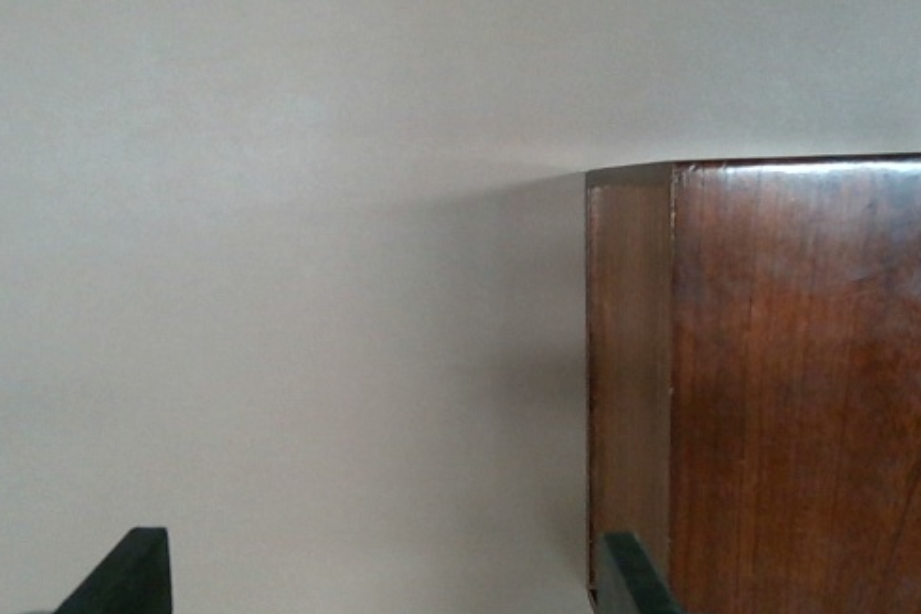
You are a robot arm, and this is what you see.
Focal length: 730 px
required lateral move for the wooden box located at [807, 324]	right
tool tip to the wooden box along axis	19.8 cm
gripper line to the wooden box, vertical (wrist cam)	up: 3.0 cm
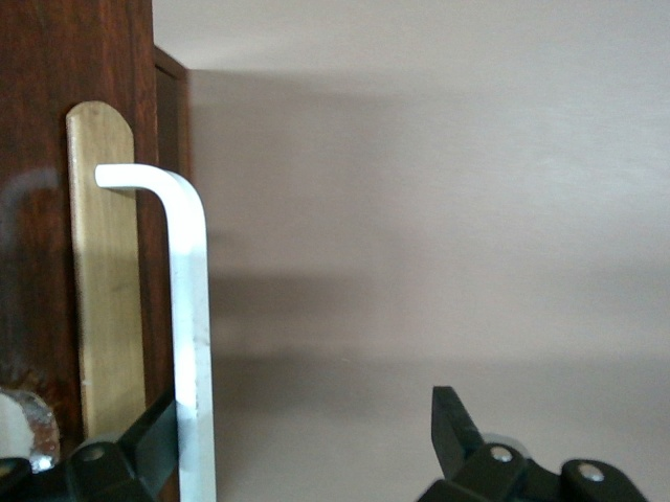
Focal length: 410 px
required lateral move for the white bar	left
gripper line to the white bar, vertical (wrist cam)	up: 7.0 cm
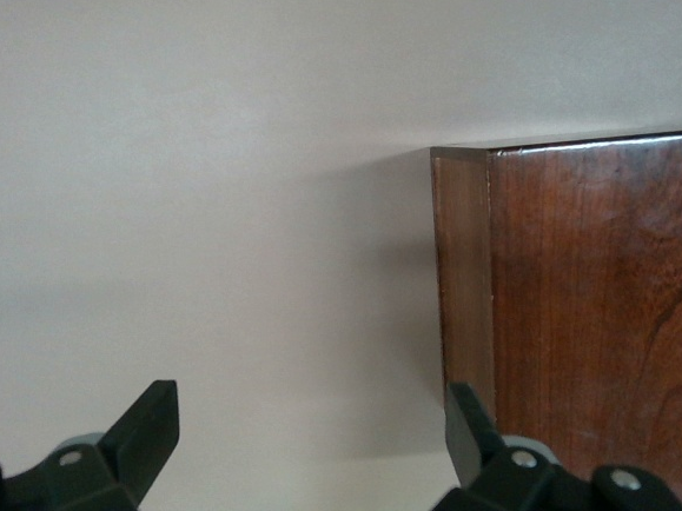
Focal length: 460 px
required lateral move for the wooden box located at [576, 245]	right
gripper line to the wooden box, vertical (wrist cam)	up: 3.7 cm
